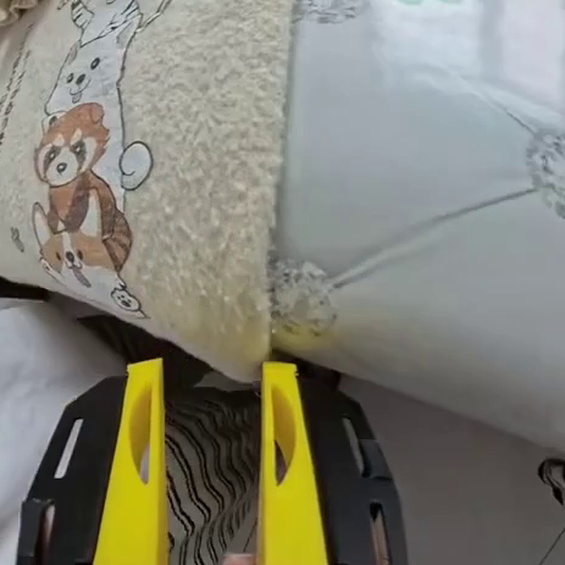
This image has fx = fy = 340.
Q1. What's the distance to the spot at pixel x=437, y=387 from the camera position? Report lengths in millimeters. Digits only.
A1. 176

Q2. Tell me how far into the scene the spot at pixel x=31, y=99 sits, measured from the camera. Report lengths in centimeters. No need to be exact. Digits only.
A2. 25

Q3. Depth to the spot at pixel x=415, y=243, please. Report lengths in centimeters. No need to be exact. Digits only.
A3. 16

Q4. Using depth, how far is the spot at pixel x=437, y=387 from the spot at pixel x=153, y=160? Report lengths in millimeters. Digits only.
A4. 204

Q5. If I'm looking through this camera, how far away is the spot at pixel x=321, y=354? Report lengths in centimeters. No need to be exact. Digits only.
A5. 19

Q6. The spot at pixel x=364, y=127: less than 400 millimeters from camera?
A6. Yes.

